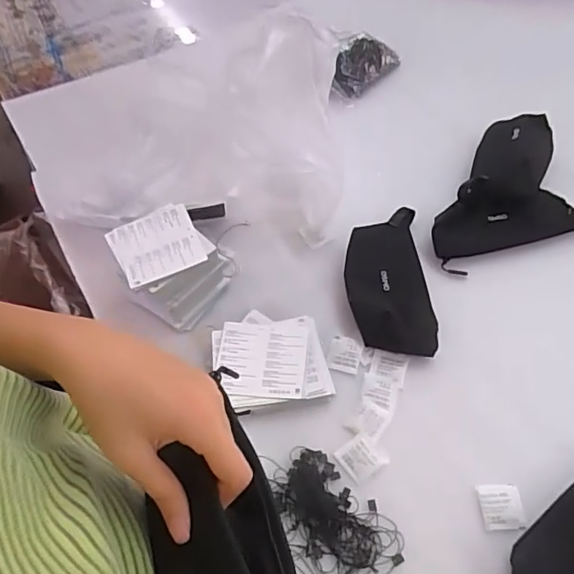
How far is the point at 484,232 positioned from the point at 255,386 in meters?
0.362

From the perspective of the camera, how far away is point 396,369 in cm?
60.0

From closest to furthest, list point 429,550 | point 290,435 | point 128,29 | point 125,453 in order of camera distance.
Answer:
point 125,453 → point 429,550 → point 290,435 → point 128,29

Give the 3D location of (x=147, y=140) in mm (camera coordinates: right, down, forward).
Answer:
(-171, -180, 656)

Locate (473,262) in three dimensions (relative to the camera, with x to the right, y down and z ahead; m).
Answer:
(0.240, -0.031, 0.685)

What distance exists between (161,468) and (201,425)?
0.038 metres

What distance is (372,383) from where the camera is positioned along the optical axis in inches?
23.41

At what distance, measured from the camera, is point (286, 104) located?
0.727 meters

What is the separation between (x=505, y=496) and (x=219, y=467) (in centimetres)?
34.6

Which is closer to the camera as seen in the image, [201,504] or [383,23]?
[201,504]

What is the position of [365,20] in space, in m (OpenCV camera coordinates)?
(0.176, -0.597, 1.195)

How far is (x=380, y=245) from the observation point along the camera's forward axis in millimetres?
680

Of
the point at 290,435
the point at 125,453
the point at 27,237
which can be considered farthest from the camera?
the point at 27,237

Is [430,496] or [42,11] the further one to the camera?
[42,11]

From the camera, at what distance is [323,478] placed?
0.538 meters

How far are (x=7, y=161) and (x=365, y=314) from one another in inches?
77.15

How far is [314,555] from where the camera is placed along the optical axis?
0.499m

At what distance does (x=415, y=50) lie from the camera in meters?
1.228

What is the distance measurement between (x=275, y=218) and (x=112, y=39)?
684 millimetres

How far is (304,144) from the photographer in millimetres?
761

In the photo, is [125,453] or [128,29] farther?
[128,29]

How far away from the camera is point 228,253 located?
0.719m

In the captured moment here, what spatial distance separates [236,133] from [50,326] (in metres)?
0.494
